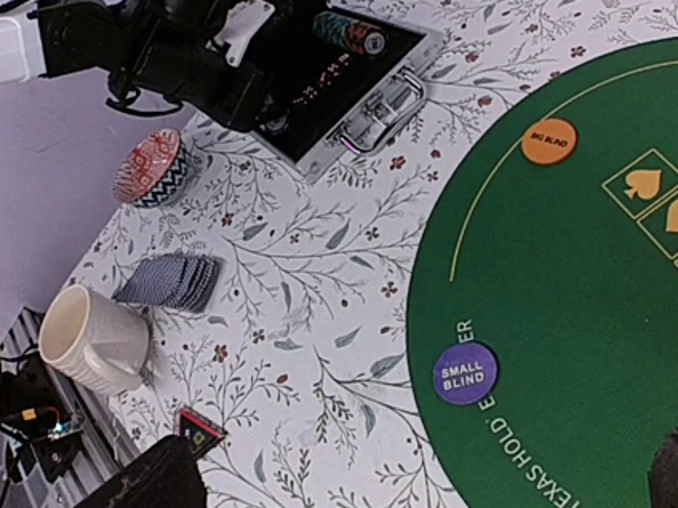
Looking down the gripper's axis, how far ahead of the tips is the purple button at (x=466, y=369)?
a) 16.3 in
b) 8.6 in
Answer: b) 8.6 in
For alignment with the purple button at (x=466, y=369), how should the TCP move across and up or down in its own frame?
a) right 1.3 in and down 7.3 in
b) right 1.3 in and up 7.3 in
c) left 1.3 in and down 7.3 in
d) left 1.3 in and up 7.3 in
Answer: a) right 1.3 in and down 7.3 in
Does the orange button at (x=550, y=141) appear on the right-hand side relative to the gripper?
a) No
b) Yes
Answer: b) Yes
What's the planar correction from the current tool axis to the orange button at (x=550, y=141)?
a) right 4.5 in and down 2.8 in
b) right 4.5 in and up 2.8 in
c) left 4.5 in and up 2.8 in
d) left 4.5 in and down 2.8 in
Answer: a) right 4.5 in and down 2.8 in
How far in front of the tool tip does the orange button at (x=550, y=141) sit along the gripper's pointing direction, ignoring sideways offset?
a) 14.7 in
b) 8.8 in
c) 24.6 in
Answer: a) 14.7 in
